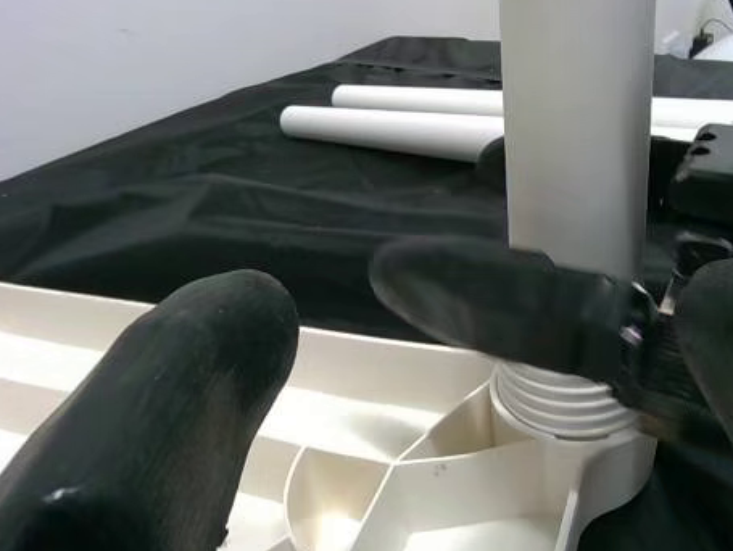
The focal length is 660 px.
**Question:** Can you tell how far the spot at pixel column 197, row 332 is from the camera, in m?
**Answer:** Approximately 0.075 metres

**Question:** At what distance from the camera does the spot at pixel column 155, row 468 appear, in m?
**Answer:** Approximately 0.064 metres

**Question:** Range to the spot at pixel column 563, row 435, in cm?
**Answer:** Approximately 19.1 centimetres

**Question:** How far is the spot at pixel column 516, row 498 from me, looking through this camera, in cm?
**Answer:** Approximately 20.3 centimetres

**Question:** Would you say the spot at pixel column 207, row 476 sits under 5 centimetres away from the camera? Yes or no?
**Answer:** No

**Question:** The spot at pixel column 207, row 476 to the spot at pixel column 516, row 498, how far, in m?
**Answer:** Approximately 0.153 metres

